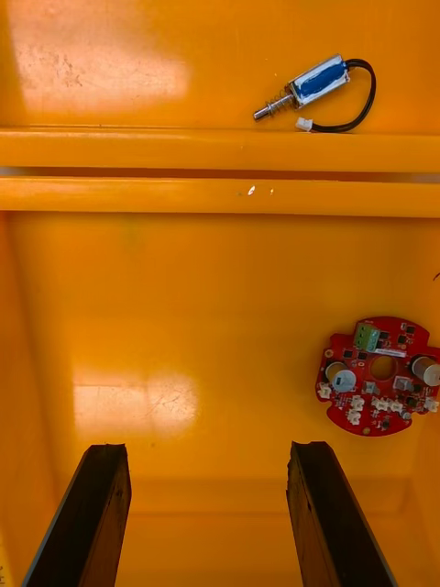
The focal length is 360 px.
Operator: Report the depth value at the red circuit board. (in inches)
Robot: 10.2 in
